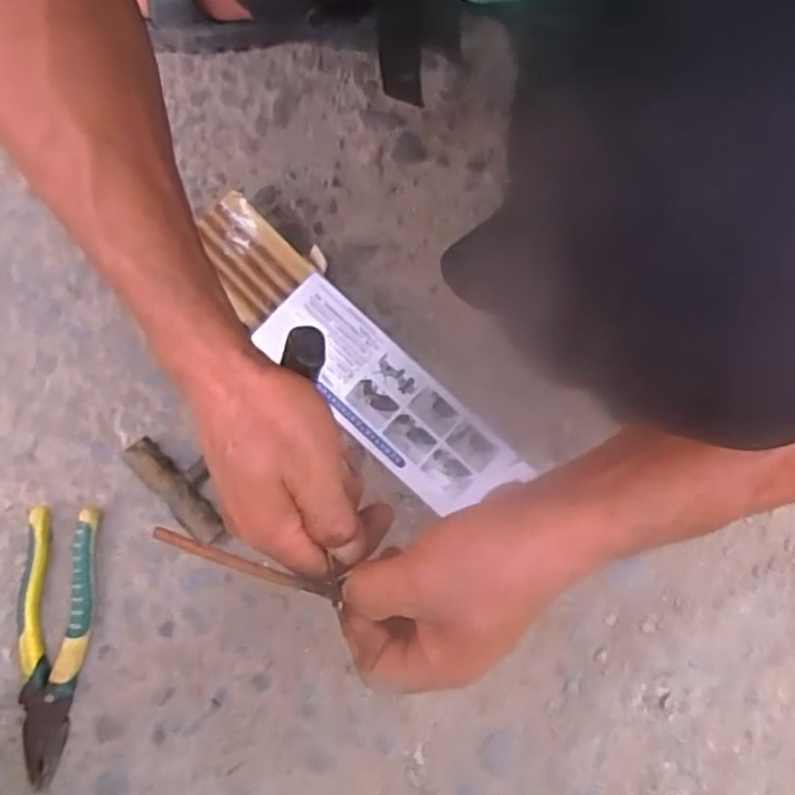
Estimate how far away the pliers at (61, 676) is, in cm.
52.1
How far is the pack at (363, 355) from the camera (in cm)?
54.5
